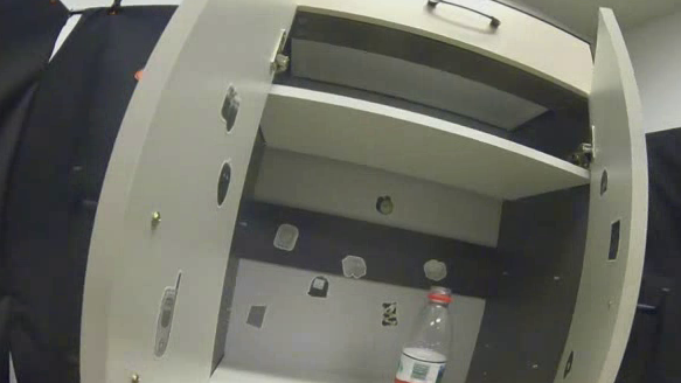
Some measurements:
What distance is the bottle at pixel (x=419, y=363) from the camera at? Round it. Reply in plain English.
The bottle at pixel (x=419, y=363) appears at a camera distance of 39 centimeters.
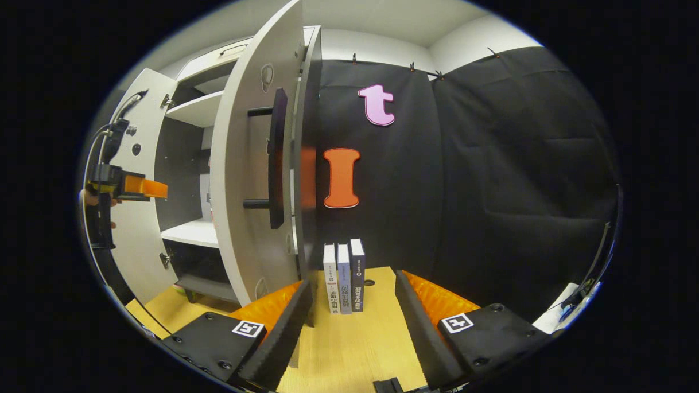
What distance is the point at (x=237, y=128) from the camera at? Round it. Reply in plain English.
The point at (x=237, y=128) appears at a camera distance of 12 centimeters.
